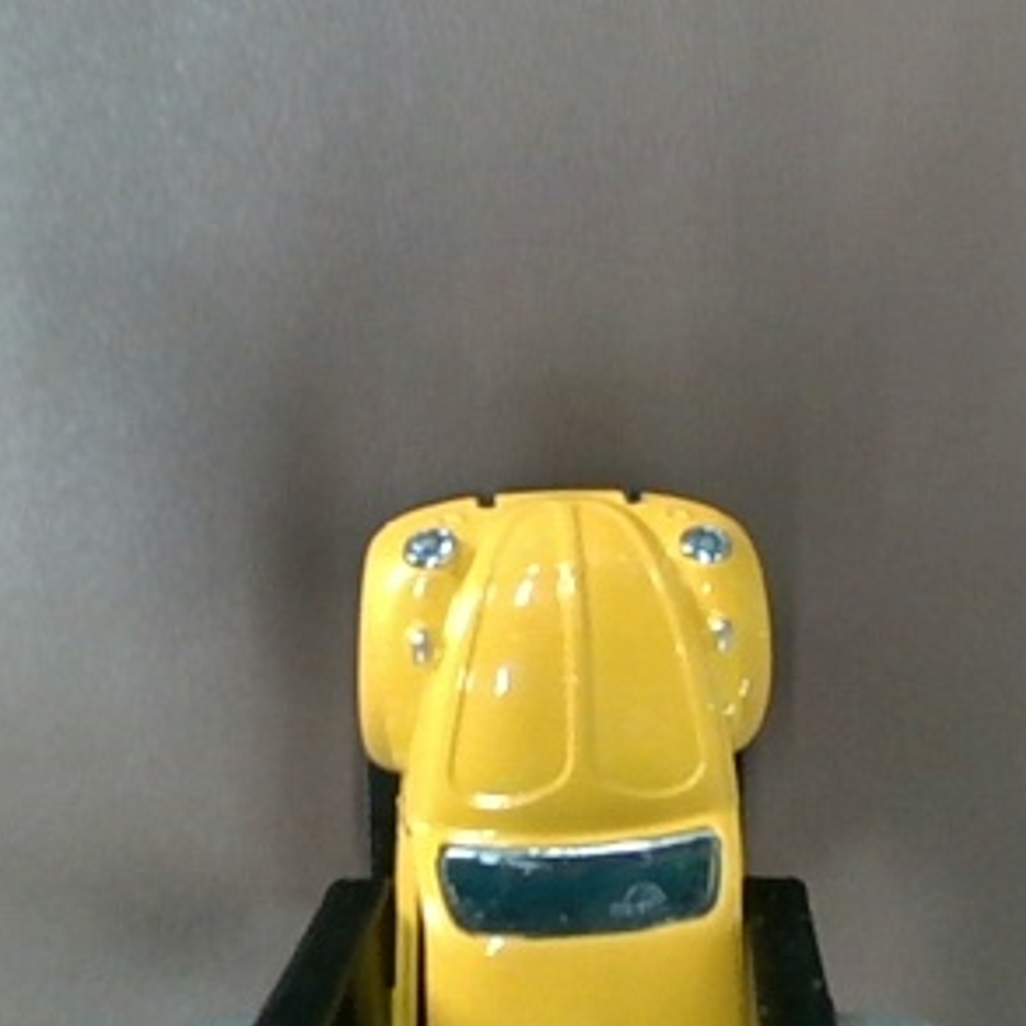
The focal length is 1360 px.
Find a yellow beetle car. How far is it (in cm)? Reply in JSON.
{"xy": [562, 649], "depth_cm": 13.2}
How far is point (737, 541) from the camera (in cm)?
14.6
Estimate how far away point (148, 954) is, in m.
0.16
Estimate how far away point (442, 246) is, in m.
0.16
